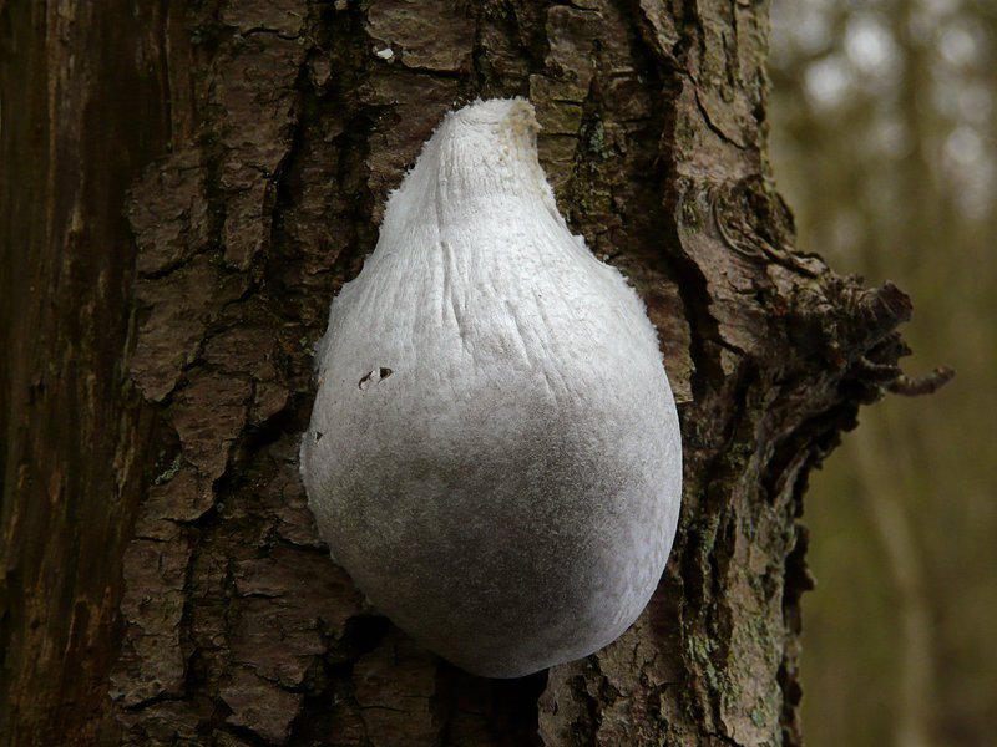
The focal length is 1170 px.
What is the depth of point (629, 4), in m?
0.179
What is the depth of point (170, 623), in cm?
16.5
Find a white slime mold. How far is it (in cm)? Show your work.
Position in the image: (491, 413)
Endpoints: (461, 110), (521, 672)
Apparent size = sqrt((521 - 461)^2 + (672 - 110)^2) = 565 px
Real size: about 7.4 cm
Distance = focal length * real size / apparent size = 1170 * 7.4 / 565 = 15.3 cm
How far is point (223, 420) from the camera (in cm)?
16.7
